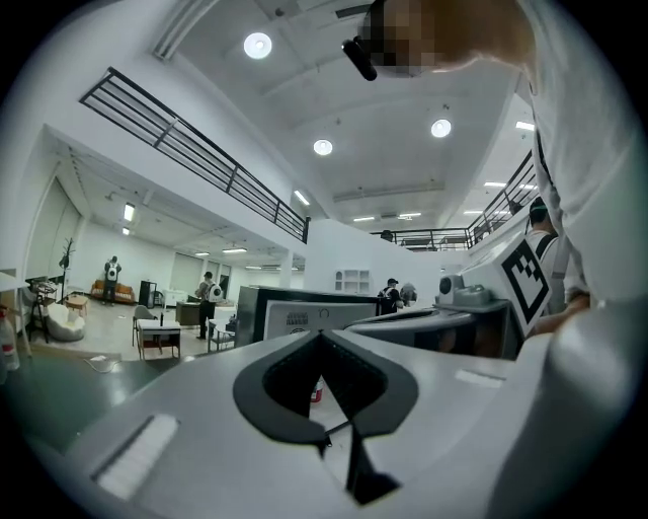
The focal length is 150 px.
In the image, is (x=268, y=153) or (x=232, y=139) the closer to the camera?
(x=232, y=139)

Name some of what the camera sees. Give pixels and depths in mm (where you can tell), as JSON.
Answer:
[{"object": "bottle", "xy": [316, 390]}, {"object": "fridge", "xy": [304, 314], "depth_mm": 579}]

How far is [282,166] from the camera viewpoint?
14.460 ft

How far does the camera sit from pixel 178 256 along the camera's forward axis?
4848 mm

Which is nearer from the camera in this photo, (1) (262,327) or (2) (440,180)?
(1) (262,327)

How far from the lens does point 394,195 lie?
20.793 feet

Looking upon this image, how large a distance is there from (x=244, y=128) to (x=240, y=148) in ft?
2.25

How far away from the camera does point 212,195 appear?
7.291 ft

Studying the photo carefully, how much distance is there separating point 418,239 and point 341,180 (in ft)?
13.04

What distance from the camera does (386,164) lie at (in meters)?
4.88

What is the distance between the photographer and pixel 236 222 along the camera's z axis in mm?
2723

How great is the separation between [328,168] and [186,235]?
5384 millimetres

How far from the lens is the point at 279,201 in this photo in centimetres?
419.0

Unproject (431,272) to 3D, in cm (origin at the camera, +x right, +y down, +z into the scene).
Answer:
(309.2, 42.8, 364.5)

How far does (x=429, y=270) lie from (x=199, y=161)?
5795 mm

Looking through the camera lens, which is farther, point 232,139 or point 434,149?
point 434,149

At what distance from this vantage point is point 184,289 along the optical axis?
495.7 centimetres

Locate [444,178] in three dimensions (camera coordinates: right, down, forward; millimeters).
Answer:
(5078, -3131, 4770)
